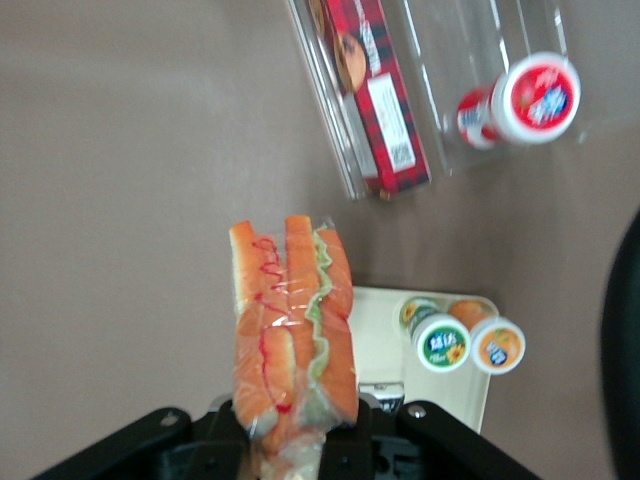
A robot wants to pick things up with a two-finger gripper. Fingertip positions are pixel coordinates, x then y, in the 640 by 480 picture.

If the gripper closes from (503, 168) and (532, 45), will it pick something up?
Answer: Yes

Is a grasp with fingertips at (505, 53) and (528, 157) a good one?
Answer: Yes

